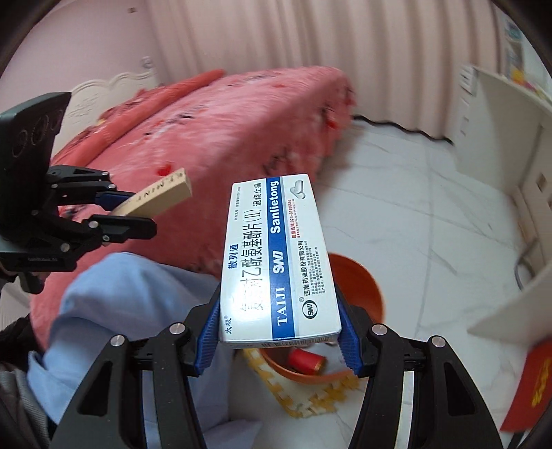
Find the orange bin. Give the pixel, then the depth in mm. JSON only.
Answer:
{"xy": [359, 287], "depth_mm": 361}

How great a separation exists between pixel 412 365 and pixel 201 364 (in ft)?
0.281

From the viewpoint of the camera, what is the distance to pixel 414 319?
21.77 inches

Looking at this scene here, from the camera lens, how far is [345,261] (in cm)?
35.1

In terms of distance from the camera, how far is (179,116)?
0.700m

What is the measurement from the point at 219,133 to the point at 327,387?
0.696m

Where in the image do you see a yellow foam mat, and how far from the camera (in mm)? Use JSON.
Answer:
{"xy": [311, 397], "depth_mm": 424}

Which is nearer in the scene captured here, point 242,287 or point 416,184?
point 242,287

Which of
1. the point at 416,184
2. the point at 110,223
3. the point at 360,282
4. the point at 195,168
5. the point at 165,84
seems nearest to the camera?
the point at 110,223

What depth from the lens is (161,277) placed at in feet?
0.969

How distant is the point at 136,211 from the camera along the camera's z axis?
14.5 centimetres

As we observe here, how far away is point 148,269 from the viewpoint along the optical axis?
28.0 centimetres

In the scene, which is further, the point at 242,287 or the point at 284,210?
the point at 284,210

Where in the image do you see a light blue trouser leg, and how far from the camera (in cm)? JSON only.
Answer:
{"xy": [131, 311], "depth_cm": 21.6}

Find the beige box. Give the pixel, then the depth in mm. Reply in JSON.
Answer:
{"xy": [159, 197], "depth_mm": 148}

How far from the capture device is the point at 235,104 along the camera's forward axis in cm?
58.9

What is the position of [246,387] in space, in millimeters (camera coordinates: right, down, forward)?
(-87, 462, 523)

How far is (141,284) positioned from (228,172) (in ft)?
1.075

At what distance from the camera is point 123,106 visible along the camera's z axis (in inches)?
50.10

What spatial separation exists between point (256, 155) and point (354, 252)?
19.58 inches

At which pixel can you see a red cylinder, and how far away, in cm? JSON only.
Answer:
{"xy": [307, 359], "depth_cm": 44.6}

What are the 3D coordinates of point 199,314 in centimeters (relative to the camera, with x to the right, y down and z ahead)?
(-3.6, 3.9, 9.3)
